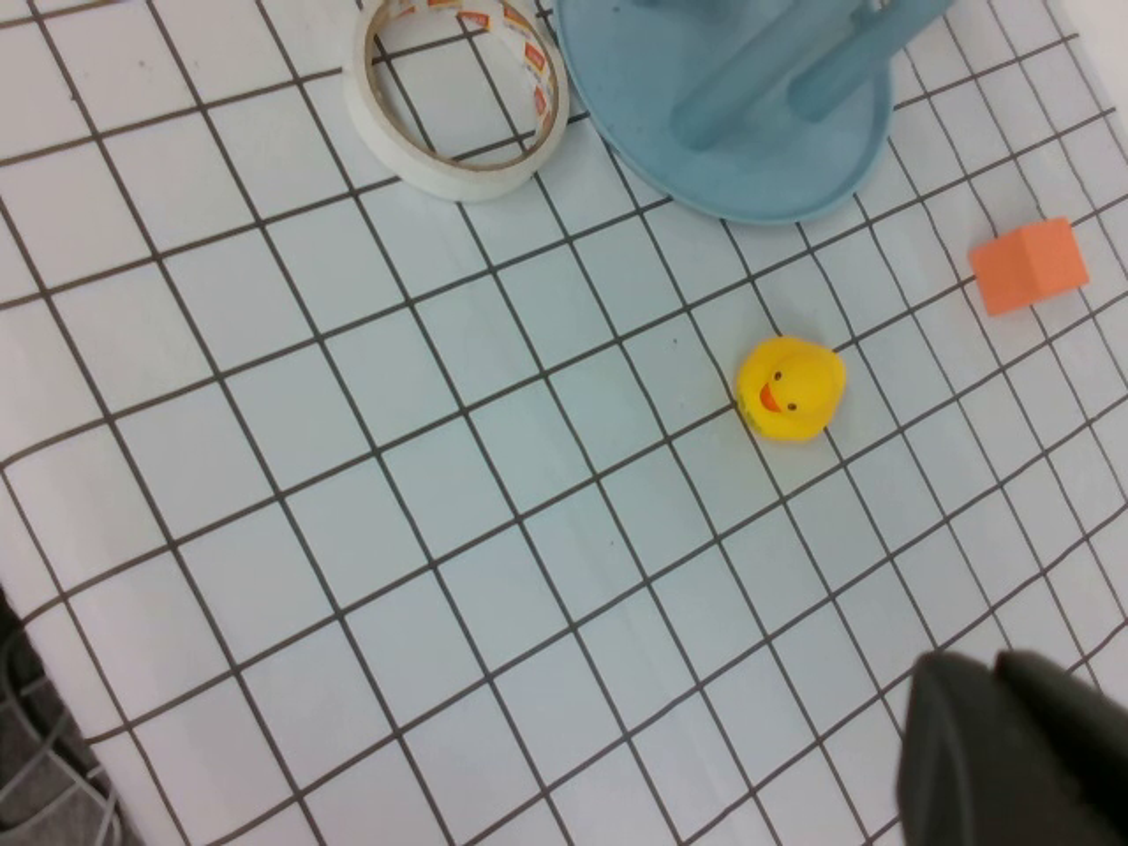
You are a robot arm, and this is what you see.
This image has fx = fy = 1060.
**Question:** Give your best guess for how wide the yellow duck is. Give it in inches. Just the number.
**Answer:** 1.7

**Question:** I'm trying to figure out if the yellow duck or the orange block is closer to the camera. Which?
**Answer:** yellow duck

**Question:** How far is the yellow duck at (794, 379) to the orange block at (1028, 265), in inches? Just the number.
**Answer:** 6.6

